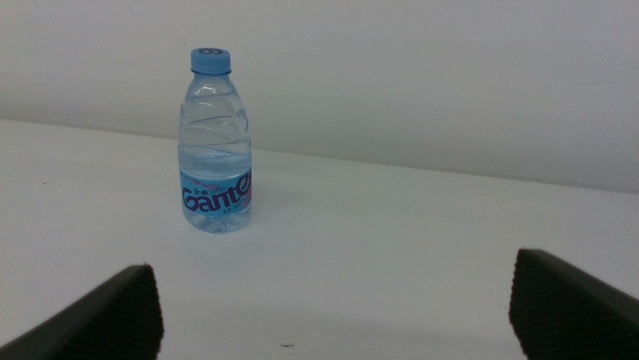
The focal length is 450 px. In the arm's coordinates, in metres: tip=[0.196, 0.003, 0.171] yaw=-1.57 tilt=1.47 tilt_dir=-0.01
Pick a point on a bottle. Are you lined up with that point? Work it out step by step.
Bottle: at (214, 146)
Spot straight below the gripper: below the picture
Gap right in the picture ~ -0.088 m
Gap up in the picture ~ 0.266 m
Picture right, in the arm's axes = (cos(yaw), sin(yaw)) = (cos(-1.57), sin(-1.57)) = (0.001, -1.000)
Picture up, in the arm's axes = (-sin(yaw), cos(yaw)) = (1.000, 0.001)
Move = gap right * picture right + gap up * picture up = -0.088 * (0.001, -1.000) + 0.266 * (1.000, 0.001) = (0.266, 0.088) m
Target = tip + move = (0.196, 0.003) + (0.266, 0.088) = (0.462, 0.091) m
Length of the move = sqrt(0.266**2 + 0.088**2) = 0.280 m
Lined up (within 0.02 m)? 0.280 >= 0.02, so no
